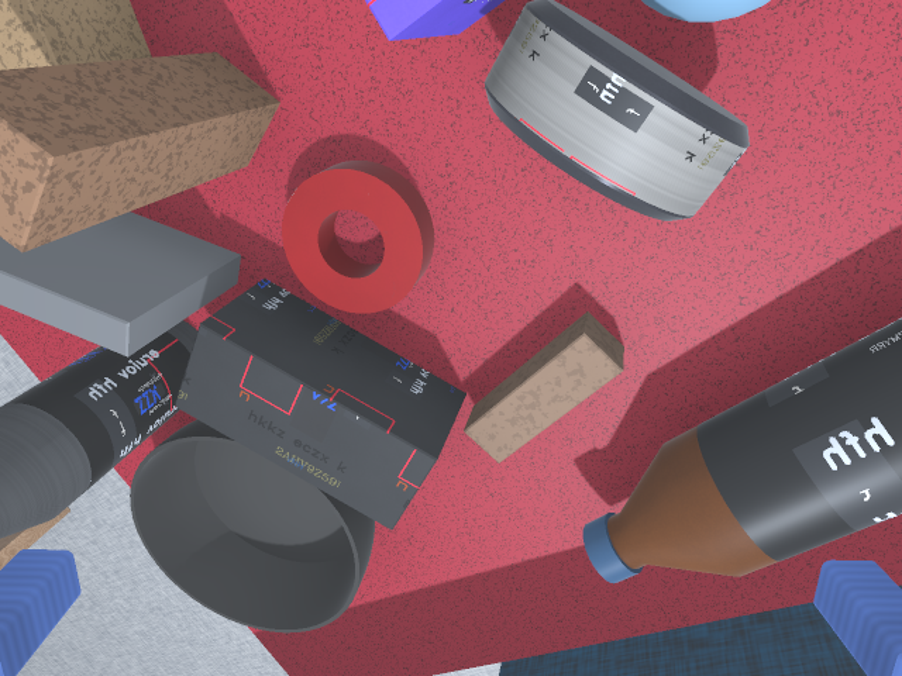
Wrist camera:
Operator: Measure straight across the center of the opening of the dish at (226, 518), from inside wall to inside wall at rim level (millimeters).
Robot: 133 mm
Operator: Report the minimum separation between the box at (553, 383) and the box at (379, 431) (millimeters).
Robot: 6 mm
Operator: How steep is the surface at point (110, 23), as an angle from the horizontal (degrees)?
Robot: 90 degrees
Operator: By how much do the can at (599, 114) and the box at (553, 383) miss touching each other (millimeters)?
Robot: 65 mm
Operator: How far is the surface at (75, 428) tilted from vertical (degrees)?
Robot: 1 degree
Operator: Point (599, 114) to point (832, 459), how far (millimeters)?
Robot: 154 mm
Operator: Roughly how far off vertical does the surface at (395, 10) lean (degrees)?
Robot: 90 degrees
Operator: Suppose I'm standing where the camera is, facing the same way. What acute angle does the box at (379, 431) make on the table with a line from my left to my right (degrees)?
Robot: 26 degrees
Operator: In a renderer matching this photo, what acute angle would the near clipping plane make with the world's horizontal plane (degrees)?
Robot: 30 degrees
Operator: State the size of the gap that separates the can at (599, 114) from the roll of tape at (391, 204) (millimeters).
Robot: 62 mm
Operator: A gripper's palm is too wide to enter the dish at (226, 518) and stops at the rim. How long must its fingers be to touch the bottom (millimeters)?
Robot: 45 mm
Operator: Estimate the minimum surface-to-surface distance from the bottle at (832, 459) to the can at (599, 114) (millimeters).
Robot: 86 mm
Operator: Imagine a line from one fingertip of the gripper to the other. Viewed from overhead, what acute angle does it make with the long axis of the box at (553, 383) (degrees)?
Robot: 49 degrees
